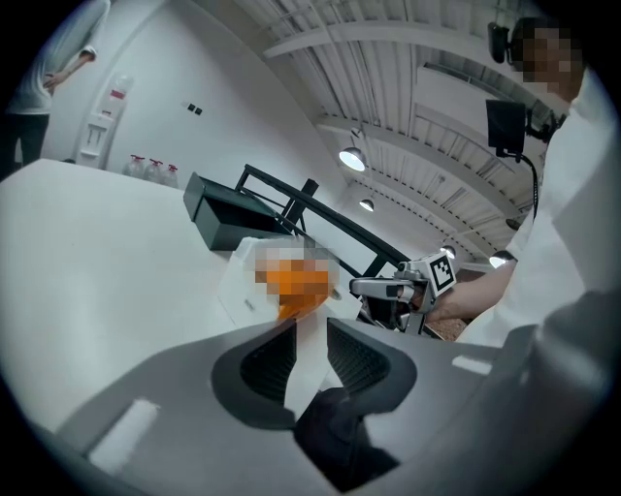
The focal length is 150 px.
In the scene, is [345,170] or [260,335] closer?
[260,335]

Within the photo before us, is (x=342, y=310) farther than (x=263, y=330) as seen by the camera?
Yes

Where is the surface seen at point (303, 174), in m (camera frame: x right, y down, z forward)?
(-0.141, -1.530, 2.892)

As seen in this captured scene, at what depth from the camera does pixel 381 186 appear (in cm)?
333.0

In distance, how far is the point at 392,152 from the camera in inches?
83.55

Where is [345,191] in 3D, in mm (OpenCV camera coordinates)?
(1070, -1673, 4135)

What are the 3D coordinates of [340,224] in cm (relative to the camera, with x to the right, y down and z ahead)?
(17.1, -13.1, 81.3)

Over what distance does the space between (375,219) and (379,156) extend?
171.6 centimetres

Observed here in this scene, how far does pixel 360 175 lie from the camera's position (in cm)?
350.3

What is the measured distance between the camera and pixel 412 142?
1.59 m

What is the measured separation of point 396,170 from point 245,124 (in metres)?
2.85

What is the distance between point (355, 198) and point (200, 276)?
170.73 inches

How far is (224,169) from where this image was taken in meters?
1.84

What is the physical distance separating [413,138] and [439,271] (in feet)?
8.14

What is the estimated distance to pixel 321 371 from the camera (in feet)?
0.59

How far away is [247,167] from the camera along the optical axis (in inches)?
46.18

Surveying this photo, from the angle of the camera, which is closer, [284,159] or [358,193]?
[284,159]

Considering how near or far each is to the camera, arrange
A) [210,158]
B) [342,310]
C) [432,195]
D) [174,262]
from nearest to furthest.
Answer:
[174,262], [342,310], [210,158], [432,195]

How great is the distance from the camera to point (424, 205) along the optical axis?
262.9 cm

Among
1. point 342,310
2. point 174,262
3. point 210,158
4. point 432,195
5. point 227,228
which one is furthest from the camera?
point 432,195

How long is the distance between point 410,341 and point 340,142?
3.62 metres

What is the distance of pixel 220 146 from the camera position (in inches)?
64.24

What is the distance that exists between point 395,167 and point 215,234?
326.8cm
